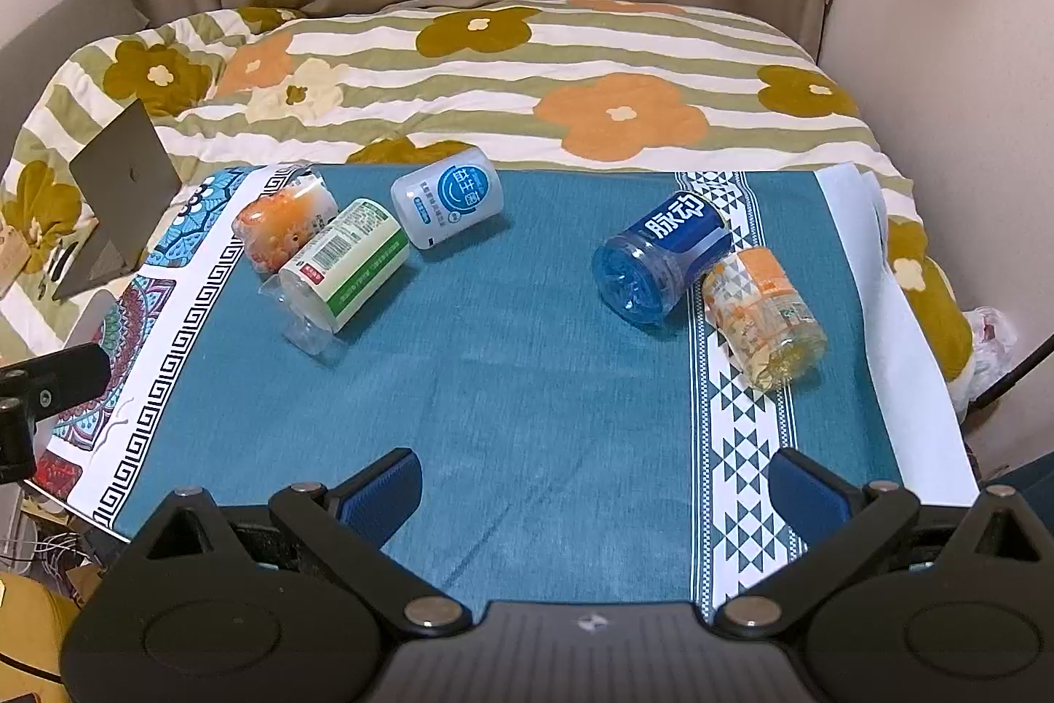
Determine whether the blue logo seen at (x=463, y=187) is narrower than 20mm.
A: No
B: Yes
A
Is the striped floral blanket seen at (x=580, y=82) farther from the camera than the blue cloth seen at (x=544, y=414), or is it the other way around?
A: the striped floral blanket
B: the blue cloth
A
